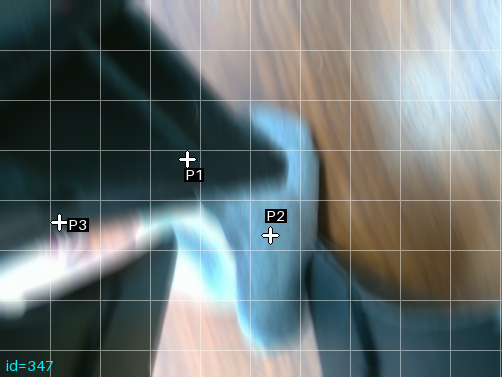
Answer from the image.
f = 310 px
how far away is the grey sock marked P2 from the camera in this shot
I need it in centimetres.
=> ~11.5 centimetres
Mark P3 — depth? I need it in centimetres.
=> ~8.3 centimetres
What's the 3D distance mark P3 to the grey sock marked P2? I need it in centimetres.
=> ~6.8 centimetres
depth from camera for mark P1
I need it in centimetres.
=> ~10.2 centimetres
